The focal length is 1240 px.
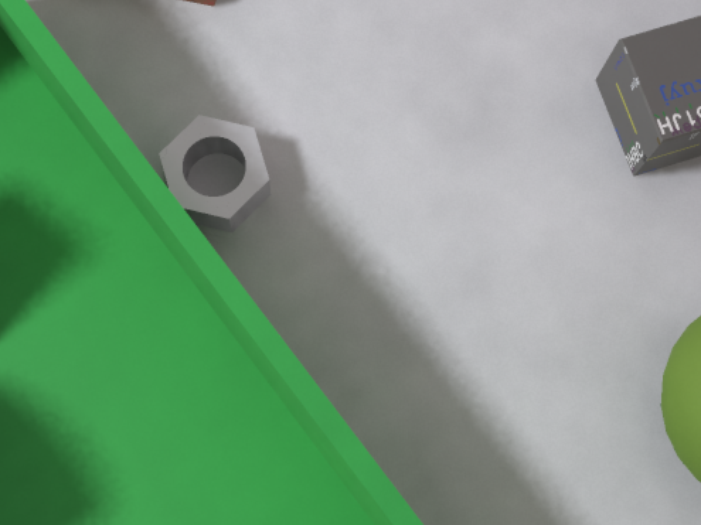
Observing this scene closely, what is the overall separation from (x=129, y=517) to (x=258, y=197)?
0.434 ft

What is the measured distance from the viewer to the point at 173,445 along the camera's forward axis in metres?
0.474

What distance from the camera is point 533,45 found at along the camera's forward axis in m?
0.522

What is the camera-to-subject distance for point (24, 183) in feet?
1.630

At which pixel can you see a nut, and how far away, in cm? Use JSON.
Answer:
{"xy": [214, 142], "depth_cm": 49.3}

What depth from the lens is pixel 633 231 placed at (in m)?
0.504

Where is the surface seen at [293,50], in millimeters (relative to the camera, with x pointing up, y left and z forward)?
(89, 24, 518)

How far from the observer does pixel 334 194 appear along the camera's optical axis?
50.3 centimetres

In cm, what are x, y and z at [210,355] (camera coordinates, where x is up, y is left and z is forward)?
(-3.6, 5.5, 48.3)

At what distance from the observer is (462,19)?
0.524 meters

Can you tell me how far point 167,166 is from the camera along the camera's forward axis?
18.99 inches

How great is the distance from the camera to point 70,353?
48.1 cm
